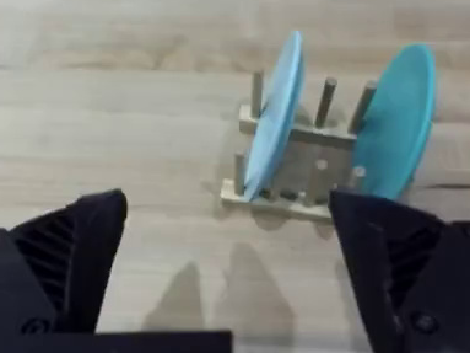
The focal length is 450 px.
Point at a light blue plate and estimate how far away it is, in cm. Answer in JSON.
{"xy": [284, 87], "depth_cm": 25.2}
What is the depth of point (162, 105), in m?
0.38
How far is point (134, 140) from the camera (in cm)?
36.6
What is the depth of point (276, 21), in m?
0.43
